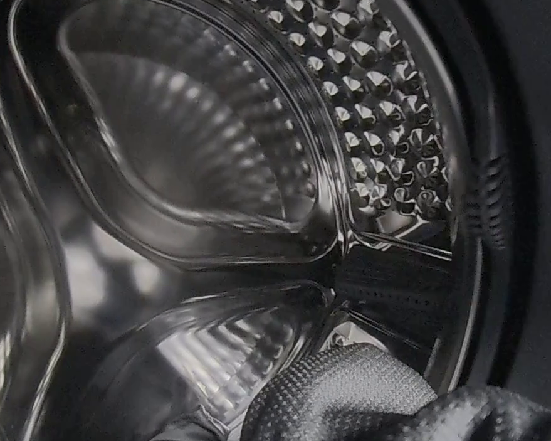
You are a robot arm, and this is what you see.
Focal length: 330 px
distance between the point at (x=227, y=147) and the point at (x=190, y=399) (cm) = 27
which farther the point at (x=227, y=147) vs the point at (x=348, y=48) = point at (x=227, y=147)
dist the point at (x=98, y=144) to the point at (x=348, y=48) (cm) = 20
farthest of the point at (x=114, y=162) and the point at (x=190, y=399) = point at (x=190, y=399)
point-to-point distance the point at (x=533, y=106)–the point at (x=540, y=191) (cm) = 3
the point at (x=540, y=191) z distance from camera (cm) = 9
